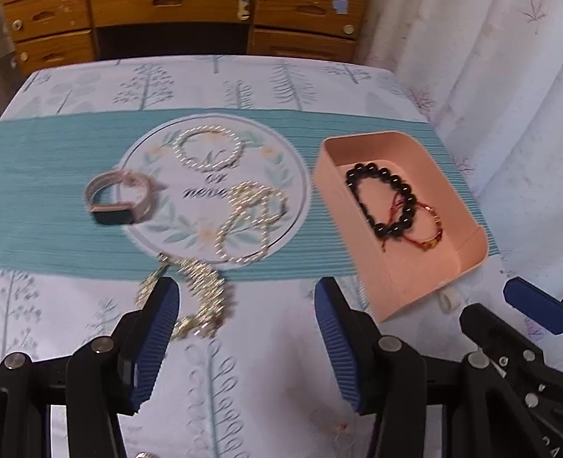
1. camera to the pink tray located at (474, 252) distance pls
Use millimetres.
Roughly 281 mm
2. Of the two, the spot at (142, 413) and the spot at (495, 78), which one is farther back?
The spot at (495, 78)
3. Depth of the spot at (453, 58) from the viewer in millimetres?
Roughly 507 mm
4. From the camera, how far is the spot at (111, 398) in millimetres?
Roughly 62 mm
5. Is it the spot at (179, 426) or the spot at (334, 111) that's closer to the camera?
The spot at (179, 426)
